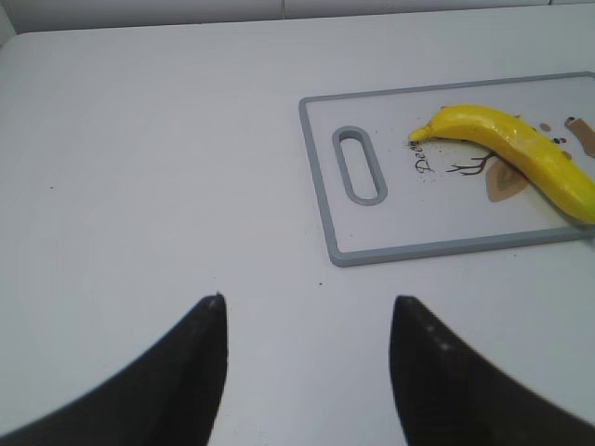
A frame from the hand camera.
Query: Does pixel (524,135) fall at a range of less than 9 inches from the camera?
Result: No
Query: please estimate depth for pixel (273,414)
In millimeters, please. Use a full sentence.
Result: From the viewpoint of this photo, pixel (273,414) is 320 millimeters away.
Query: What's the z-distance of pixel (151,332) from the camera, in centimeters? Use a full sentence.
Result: Looking through the camera, pixel (151,332) is about 35.9 centimeters away.
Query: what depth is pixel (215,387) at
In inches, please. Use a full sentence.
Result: The distance from the camera to pixel (215,387) is 4.2 inches.
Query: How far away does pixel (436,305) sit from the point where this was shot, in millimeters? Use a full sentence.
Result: The z-distance from the camera to pixel (436,305) is 371 millimeters.
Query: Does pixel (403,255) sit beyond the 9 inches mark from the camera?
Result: Yes
